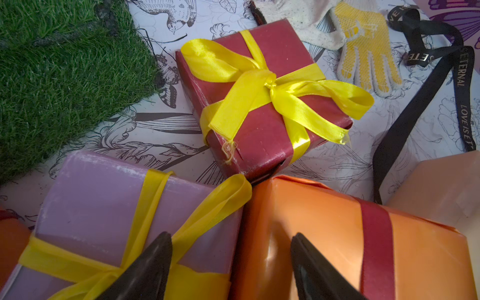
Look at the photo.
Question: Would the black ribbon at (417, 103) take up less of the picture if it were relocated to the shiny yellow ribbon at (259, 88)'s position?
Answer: no

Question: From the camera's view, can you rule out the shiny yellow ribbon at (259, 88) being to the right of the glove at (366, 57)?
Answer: yes

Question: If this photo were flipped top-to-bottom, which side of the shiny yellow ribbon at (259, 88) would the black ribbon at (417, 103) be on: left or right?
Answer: right

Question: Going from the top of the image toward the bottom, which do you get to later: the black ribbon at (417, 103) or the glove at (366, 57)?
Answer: the black ribbon

